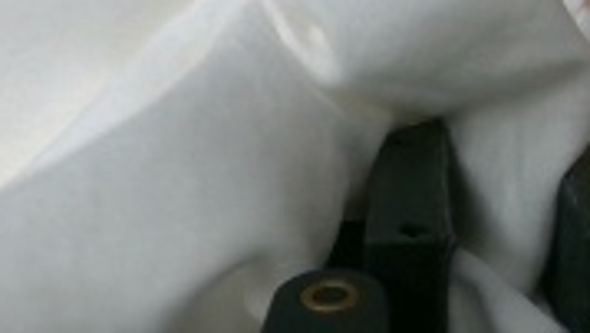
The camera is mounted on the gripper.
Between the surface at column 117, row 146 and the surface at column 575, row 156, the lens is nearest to the surface at column 575, row 156.
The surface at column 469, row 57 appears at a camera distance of 9.6 centimeters.
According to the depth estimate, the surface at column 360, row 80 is 9.8 centimeters from the camera.
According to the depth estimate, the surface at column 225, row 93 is 10.8 centimeters from the camera.
